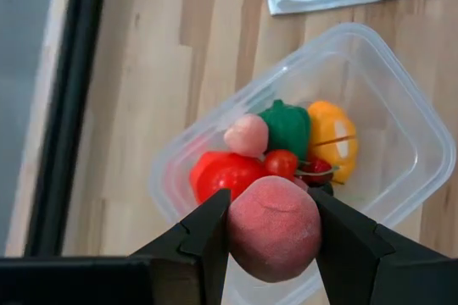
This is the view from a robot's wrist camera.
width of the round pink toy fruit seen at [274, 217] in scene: 3.1 centimetres
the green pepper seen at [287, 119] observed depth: 20.9 centimetres
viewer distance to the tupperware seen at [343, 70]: 25.9 centimetres
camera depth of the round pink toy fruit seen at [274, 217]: 8.2 centimetres
